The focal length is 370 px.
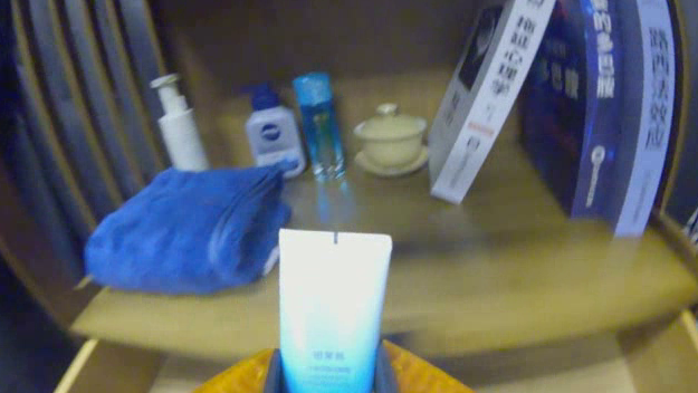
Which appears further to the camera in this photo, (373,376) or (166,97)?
(166,97)

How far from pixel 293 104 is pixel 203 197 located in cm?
23.9

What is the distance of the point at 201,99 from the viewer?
20.05 inches

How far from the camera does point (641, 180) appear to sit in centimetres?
23.8

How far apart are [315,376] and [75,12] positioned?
441 mm

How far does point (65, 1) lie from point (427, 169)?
1.610 ft

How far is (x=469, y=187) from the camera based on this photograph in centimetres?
37.0

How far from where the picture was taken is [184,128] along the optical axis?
43.0 cm

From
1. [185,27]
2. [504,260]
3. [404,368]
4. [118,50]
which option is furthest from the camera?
[185,27]

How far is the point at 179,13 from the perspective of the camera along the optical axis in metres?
0.433

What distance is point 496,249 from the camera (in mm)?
292

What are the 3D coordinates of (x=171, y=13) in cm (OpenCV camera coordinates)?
(-25.6, -31.4, 43.1)

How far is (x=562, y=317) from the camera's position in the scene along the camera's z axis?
21.1cm

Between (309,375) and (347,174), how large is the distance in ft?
1.227

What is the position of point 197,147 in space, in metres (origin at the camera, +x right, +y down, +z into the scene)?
(-0.199, -0.075, 0.451)

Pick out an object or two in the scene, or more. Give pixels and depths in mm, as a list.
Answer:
- counter [499, 286]: 252 mm

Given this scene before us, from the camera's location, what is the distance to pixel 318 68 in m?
0.479

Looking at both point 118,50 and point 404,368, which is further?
point 118,50
